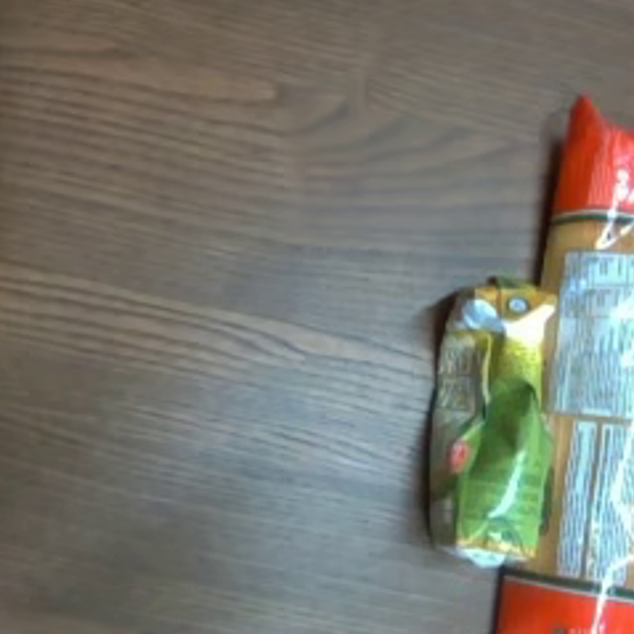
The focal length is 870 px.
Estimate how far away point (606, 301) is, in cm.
41.7
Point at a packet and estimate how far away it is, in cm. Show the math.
Position in the image: (492, 446)
Endpoints: (492, 285), (492, 566)
Apparent size = 566 - 285 = 281 px
Physical size ≈ 12.7 cm
Distance = focal length · physical size / apparent size = 870 · 12.7 / 281 = 39.3 cm
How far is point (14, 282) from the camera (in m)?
0.429
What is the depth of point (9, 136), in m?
0.435
